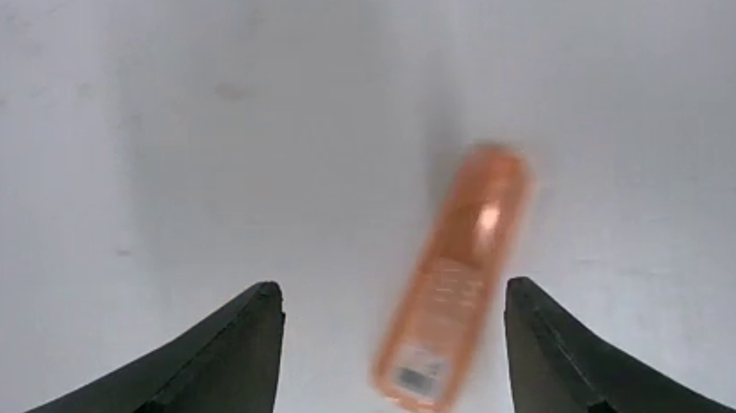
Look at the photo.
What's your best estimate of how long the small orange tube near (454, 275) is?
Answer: About 8.8 centimeters.
